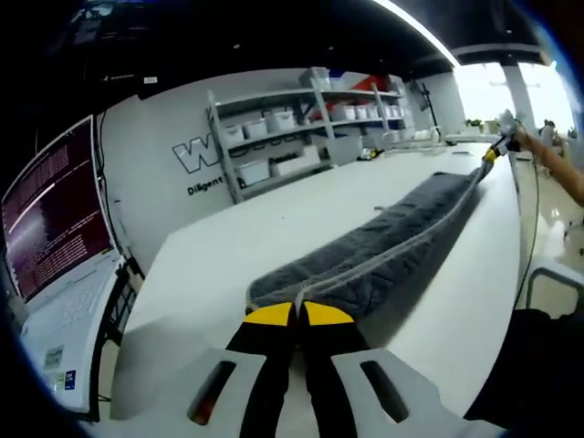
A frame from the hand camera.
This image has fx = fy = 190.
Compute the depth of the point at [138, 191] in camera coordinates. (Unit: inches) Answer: 75.3 in.
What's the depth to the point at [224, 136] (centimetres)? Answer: 208.2 cm.
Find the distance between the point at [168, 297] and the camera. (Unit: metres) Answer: 0.318 m.
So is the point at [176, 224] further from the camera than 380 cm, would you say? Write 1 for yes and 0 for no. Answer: 0
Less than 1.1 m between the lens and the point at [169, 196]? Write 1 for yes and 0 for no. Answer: 0
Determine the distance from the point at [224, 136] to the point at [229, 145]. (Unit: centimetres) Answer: 17.3 cm.
